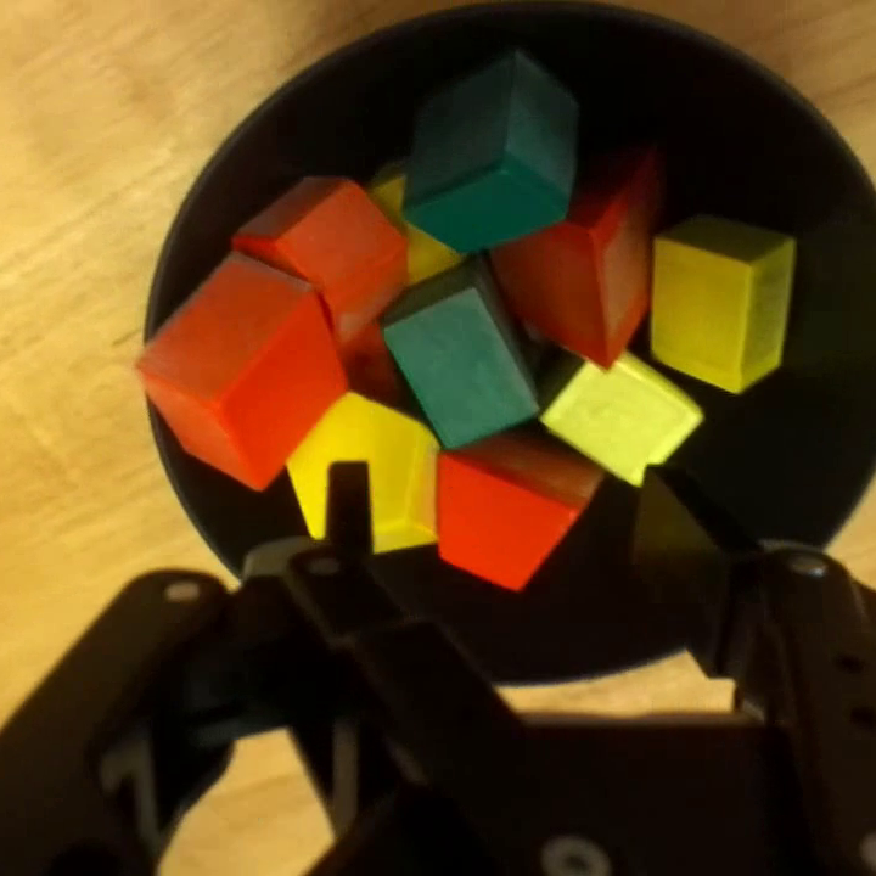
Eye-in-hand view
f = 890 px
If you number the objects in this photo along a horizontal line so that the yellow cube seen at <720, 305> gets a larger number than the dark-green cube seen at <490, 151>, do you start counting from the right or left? Left
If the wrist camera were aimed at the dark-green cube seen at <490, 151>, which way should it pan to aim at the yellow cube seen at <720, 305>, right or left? Right
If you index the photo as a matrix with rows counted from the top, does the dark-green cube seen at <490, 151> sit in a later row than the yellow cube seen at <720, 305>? No
